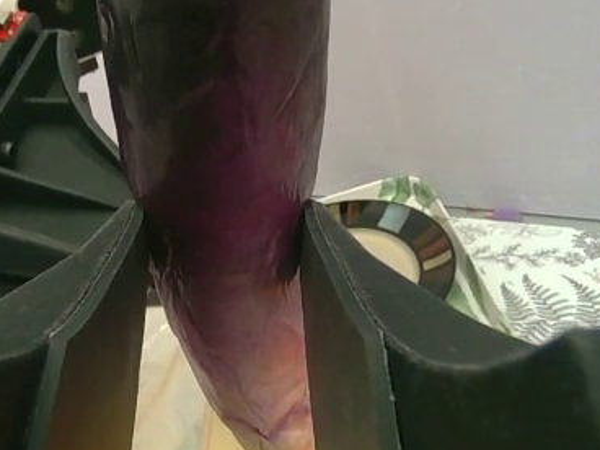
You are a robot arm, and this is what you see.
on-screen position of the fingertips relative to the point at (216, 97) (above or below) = below
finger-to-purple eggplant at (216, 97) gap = 4.7 centimeters
